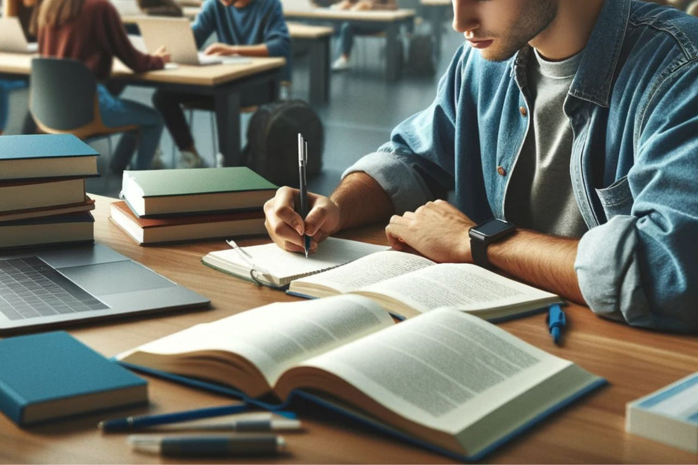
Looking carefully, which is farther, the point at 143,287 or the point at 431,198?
the point at 431,198

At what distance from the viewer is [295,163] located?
466 centimetres

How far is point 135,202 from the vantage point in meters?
1.48

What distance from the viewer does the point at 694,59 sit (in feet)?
4.12

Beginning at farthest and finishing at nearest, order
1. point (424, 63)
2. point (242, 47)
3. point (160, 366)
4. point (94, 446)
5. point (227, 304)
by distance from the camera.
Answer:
point (424, 63) → point (242, 47) → point (227, 304) → point (160, 366) → point (94, 446)

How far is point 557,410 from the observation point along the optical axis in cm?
83

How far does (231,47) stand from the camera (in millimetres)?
5113

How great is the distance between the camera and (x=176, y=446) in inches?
29.0

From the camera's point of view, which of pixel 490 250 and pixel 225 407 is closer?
pixel 225 407

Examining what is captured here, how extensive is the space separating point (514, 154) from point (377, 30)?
823 cm

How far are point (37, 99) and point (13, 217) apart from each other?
10.1 feet

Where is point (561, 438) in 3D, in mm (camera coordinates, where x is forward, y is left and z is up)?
(787, -194, -189)

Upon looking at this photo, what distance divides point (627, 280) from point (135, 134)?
4210 mm

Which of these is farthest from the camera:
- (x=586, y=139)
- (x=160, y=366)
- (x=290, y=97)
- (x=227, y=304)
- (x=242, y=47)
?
(x=290, y=97)

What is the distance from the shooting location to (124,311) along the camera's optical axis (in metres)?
1.08

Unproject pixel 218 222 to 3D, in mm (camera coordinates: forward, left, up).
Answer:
(1451, 220, 16)

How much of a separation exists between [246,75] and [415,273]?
3.65m

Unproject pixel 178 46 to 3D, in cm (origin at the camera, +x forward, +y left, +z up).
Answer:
(462, 92, 100)

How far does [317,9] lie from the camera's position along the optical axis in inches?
365

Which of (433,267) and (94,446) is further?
(433,267)

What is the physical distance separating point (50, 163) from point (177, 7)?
6201 millimetres

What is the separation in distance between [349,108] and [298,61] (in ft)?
4.69

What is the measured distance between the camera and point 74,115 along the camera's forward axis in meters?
4.20
